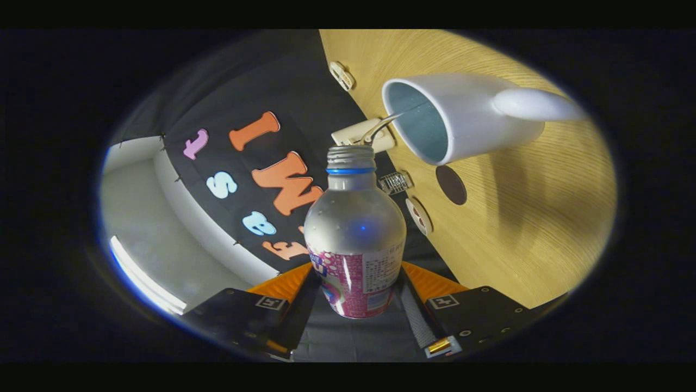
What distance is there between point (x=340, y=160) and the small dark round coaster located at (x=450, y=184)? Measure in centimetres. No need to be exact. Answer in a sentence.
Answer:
The direct distance between point (x=340, y=160) and the small dark round coaster located at (x=450, y=184) works out to 30 cm.
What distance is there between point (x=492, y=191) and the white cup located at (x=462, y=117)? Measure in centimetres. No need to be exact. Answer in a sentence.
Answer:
The direct distance between point (x=492, y=191) and the white cup located at (x=462, y=117) works out to 18 cm.
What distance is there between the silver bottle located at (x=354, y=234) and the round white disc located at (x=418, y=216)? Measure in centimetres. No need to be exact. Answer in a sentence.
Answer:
The direct distance between the silver bottle located at (x=354, y=234) and the round white disc located at (x=418, y=216) works out to 62 cm.
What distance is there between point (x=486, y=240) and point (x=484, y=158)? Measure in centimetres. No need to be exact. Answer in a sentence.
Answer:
The direct distance between point (x=486, y=240) and point (x=484, y=158) works out to 20 cm.
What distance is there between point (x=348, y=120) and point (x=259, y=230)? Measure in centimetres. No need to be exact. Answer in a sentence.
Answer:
The direct distance between point (x=348, y=120) and point (x=259, y=230) works out to 97 cm.
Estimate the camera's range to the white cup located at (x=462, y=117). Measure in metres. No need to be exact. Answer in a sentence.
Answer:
The white cup located at (x=462, y=117) appears at a camera distance of 0.08 m.
